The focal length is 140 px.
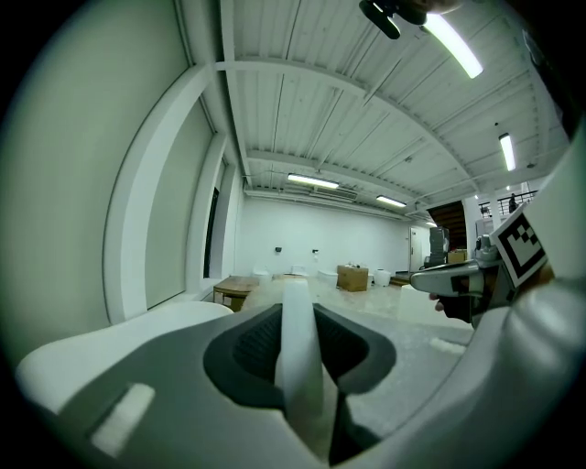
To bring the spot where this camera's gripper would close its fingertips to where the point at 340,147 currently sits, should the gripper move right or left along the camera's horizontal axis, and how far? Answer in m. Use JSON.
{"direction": "right", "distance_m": 0.772}

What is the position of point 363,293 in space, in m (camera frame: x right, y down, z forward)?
(1.739, 1.414, 3.170)

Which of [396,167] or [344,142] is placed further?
[396,167]

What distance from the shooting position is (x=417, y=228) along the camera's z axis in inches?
197.28

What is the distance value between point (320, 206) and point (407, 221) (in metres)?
4.122

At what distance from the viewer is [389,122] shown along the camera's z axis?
1398mm

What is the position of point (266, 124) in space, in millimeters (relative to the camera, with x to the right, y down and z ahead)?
(-420, -1700, 1720)

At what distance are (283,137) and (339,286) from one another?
3.755 metres

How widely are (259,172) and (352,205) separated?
267.0cm

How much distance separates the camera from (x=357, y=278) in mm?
3349

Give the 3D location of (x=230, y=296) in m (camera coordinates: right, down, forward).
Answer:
(-0.674, 0.612, 1.312)

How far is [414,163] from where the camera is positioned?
2048 mm

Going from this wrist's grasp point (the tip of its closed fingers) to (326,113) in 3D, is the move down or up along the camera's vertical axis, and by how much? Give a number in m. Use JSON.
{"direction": "up", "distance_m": 1.708}

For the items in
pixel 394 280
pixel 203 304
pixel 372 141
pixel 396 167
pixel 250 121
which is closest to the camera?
pixel 203 304

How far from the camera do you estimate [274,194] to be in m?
3.396

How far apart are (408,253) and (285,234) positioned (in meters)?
5.095

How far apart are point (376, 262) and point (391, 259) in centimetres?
78.3

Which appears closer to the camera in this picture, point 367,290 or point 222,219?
point 222,219

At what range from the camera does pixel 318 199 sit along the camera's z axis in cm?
358.9

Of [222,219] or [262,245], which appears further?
[262,245]

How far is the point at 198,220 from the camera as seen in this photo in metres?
1.375

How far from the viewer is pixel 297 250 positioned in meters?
3.775

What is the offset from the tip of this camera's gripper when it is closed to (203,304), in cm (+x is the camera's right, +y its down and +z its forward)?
(-74.1, 48.5, 82.9)

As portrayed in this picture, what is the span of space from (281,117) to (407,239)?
606.9 cm

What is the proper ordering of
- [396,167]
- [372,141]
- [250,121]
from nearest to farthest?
1. [250,121]
2. [372,141]
3. [396,167]

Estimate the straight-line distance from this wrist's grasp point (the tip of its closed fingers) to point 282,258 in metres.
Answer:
3.604

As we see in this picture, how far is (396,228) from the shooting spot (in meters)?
4.701
